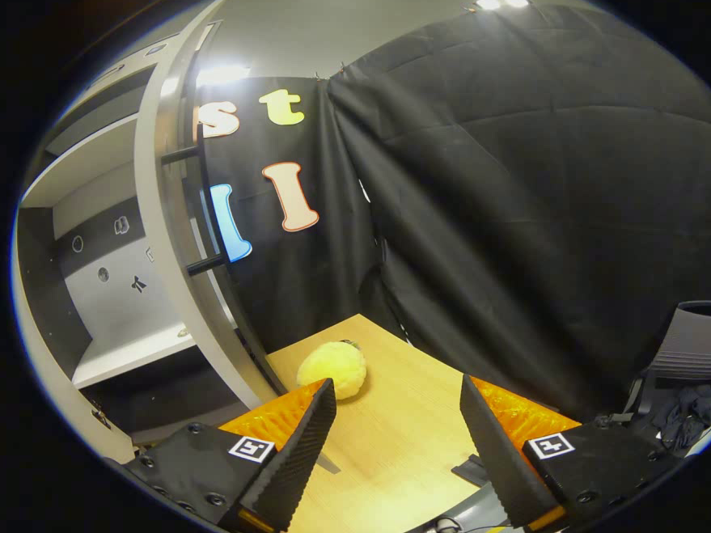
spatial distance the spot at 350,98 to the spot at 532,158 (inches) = 33.4
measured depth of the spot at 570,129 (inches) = 13.8
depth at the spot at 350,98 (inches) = 36.1
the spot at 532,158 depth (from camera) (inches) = 18.2
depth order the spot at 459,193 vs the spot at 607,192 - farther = spot at 459,193
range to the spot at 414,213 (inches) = 32.7
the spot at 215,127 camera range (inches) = 28.5
